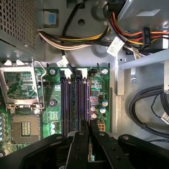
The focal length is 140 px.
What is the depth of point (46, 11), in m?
0.196
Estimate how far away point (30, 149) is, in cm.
9.1
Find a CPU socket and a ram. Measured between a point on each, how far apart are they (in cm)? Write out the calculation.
CPU socket: pixel (24, 130), depth ≈ 19.5 cm
Ram: pixel (89, 103), depth ≈ 18.8 cm
Offset across the image ≈ 9.9 cm
Depth offset = 19.5 - 18.8 = 0.7 cm
Distance = sqrt(offset across the image^2 + depth offset^2) = sqrt(9.9^2 + 0.7^2) = 9.9 cm
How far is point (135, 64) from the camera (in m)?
0.131
